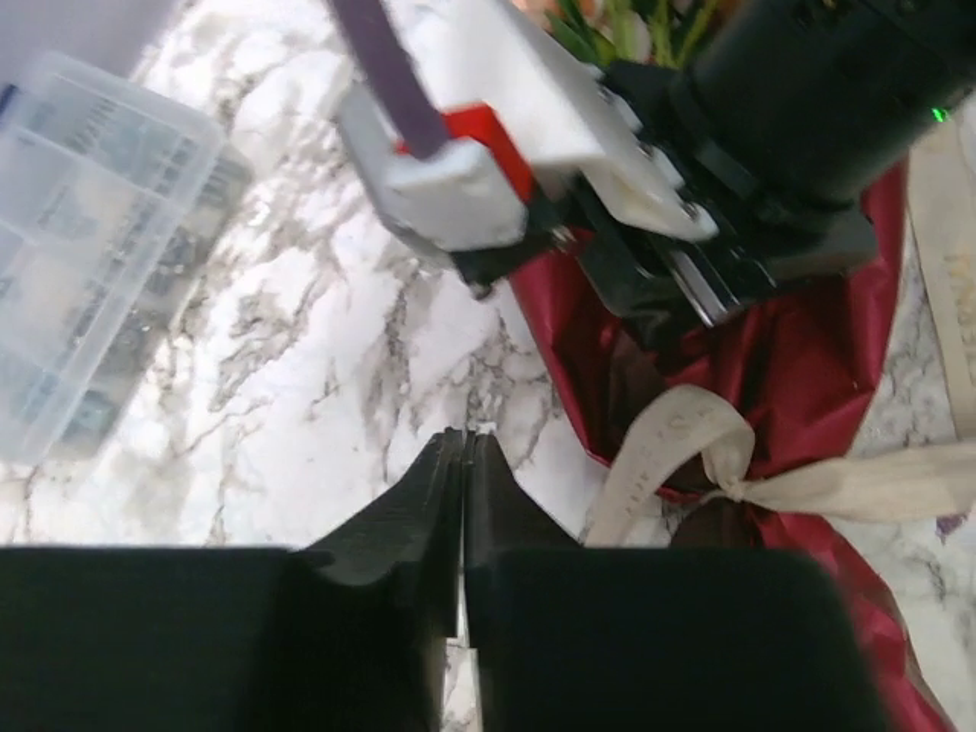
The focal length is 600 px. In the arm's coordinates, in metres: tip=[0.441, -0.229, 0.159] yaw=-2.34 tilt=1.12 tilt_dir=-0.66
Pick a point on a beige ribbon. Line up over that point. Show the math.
Beige ribbon: pixel (912, 484)
Where the gripper would land: (543, 481)
Gap right in the picture ~ 0.136 m
Gap up in the picture ~ -0.006 m
Picture right, in the arm's axes = (cos(yaw), sin(yaw)) = (cos(-2.34), sin(-2.34)) = (-0.696, -0.718)
Picture up, in the arm's axes = (-sin(yaw), cos(yaw)) = (0.718, -0.696)
Move = gap right * picture right + gap up * picture up = 0.136 * (-0.696, -0.718) + (-0.006) * (0.718, -0.696) = (-0.099, -0.093) m
Goal = tip + move = (0.441, -0.229) + (-0.099, -0.093) = (0.342, -0.322) m
Length of the move = sqrt((-0.099)**2 + (-0.093)**2) = 0.136 m
Lined up before the move (within 0.02 m)? 0.136 >= 0.02, so no
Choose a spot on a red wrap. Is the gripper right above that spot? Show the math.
Red wrap: pixel (798, 365)
Where the gripper would land: (543, 481)
Gap right in the picture ~ 0.105 m
Gap up in the picture ~ 0.041 m
Picture right, in the arm's axes = (cos(yaw), sin(yaw)) = (cos(-2.34), sin(-2.34)) = (-0.696, -0.718)
Picture up, in the arm's axes = (-sin(yaw), cos(yaw)) = (0.718, -0.696)
Move = gap right * picture right + gap up * picture up = 0.105 * (-0.696, -0.718) + 0.041 * (0.718, -0.696) = (-0.044, -0.104) m
Goal = tip + move = (0.441, -0.229) + (-0.044, -0.104) = (0.397, -0.333) m
Length of the move = sqrt((-0.044)**2 + (-0.104)**2) = 0.113 m
Lined up (within 0.02 m)? 0.113 >= 0.02, so no
